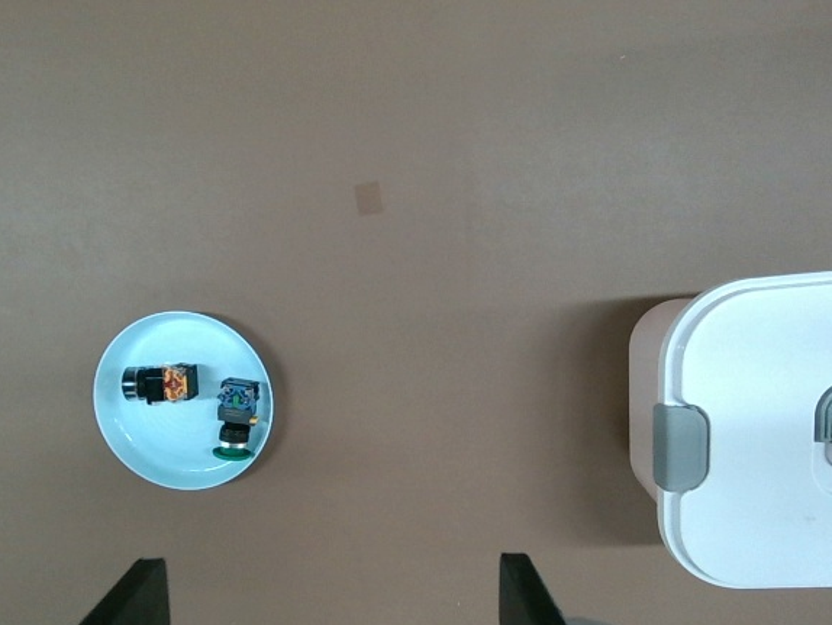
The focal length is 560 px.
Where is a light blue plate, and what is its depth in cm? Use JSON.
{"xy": [167, 441], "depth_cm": 58.7}
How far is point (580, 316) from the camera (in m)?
0.55
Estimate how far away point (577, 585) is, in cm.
58.8
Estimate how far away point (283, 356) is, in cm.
57.0
